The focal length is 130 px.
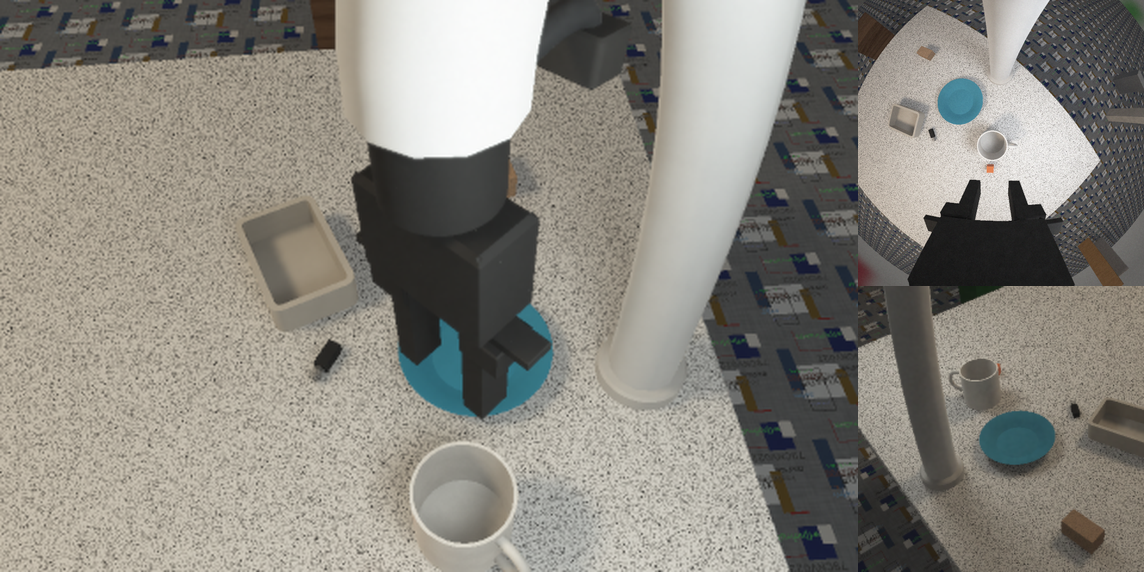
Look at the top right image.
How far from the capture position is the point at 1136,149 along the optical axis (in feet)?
4.379

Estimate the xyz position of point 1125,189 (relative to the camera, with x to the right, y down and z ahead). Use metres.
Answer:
(2.162, 0.809, 1.451)

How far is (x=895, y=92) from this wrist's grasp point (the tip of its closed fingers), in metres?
0.562

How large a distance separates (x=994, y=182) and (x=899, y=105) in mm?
469

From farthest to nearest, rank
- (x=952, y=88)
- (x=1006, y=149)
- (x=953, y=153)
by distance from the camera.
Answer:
(x=953, y=153) > (x=952, y=88) > (x=1006, y=149)

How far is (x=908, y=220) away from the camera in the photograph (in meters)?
0.504

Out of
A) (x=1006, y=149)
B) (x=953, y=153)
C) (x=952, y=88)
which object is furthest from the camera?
(x=953, y=153)

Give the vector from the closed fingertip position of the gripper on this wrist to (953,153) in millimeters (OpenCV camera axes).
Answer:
(-166, -20, 293)

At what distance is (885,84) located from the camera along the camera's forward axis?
38.8 cm

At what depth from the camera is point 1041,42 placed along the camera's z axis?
1029 mm

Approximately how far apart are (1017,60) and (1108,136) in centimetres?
138.2

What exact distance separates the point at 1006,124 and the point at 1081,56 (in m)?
1.404

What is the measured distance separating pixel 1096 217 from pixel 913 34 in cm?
276.5

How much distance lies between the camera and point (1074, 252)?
1.612 metres

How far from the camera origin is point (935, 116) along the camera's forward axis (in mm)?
434

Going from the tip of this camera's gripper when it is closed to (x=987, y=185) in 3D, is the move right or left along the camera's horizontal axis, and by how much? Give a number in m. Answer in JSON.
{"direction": "left", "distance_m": 0.045}

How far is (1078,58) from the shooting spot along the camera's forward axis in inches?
42.23

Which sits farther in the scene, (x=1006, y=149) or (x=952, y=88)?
(x=952, y=88)

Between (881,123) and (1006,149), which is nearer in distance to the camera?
(1006,149)

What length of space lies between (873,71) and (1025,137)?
0.802m

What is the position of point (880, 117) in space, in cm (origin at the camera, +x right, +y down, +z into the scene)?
(-54.1, -11.4, 41.2)

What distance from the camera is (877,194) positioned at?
470 millimetres

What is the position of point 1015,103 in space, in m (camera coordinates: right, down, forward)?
(0.051, -0.136, 0.445)

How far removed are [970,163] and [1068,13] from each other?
80.77 inches

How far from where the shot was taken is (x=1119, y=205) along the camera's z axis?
1501 millimetres
